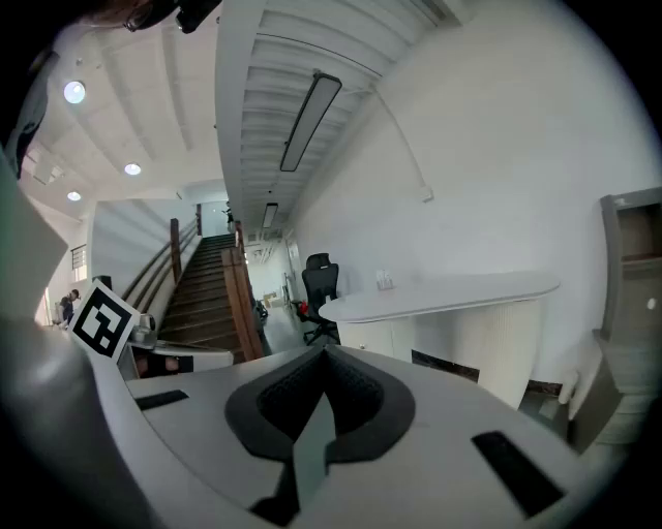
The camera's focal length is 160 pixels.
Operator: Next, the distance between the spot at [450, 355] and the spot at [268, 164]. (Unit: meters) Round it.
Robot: Approximately 2.9 m.
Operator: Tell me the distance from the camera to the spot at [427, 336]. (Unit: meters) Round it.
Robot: Approximately 1.0 m.
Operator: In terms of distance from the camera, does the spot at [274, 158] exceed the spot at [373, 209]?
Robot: Yes.
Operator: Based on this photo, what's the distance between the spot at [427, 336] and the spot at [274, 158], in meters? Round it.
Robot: Approximately 2.6 m.
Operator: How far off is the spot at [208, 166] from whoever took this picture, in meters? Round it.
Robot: Approximately 3.2 m.
